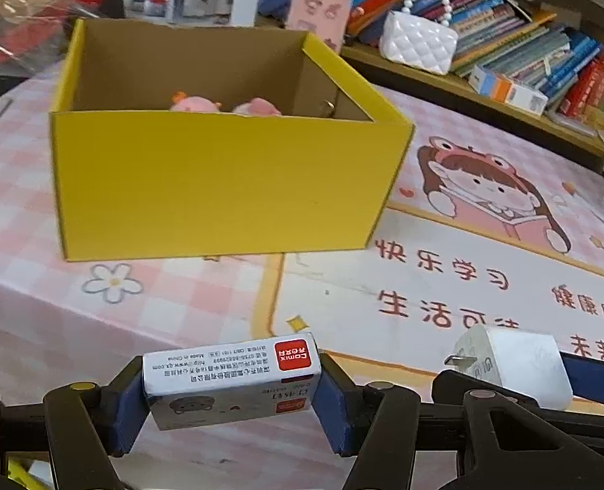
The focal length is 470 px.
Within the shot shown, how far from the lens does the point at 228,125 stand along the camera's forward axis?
0.269 meters

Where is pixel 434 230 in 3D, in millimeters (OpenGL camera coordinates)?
(130, 14, -444)

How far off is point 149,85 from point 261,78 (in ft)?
0.387

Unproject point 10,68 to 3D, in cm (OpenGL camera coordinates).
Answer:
(-36.9, 23.4, -48.7)

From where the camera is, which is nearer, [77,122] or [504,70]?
[77,122]

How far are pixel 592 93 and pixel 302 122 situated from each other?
851 mm

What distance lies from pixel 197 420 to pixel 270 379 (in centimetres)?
2.8

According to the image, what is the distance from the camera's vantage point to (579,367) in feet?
0.623

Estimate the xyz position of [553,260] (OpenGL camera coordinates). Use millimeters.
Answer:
(283, -16, -471)

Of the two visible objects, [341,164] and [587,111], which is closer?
[341,164]

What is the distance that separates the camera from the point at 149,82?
434 millimetres

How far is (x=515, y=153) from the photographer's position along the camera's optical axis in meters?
0.687

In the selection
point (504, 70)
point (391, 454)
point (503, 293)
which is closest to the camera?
point (391, 454)

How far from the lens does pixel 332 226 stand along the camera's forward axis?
1.177ft

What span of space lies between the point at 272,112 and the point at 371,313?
6.86 inches

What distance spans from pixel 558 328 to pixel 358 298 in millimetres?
205

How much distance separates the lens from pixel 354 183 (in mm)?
336

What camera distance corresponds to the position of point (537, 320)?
1.259 feet

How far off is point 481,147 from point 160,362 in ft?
2.097

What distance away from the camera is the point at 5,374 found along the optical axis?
332 mm

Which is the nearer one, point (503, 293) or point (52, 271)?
point (52, 271)

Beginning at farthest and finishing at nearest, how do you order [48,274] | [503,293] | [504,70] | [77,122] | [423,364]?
1. [504,70]
2. [503,293]
3. [423,364]
4. [48,274]
5. [77,122]

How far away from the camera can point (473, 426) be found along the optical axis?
8.2 cm
